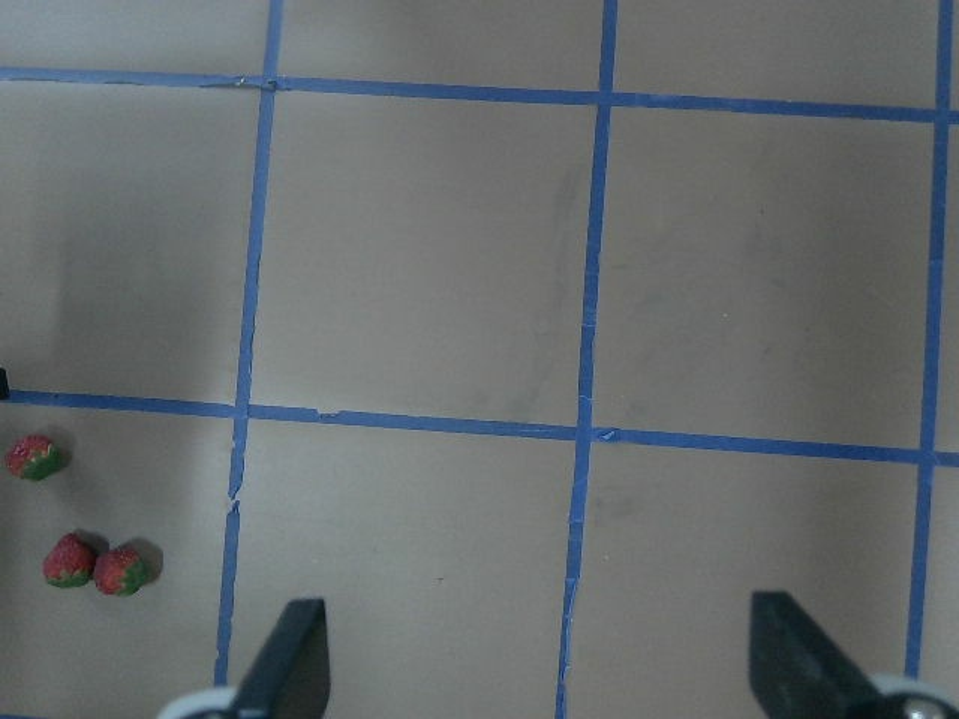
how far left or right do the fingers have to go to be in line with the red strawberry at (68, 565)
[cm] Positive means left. +29.9
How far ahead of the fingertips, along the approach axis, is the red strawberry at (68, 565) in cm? 30.1
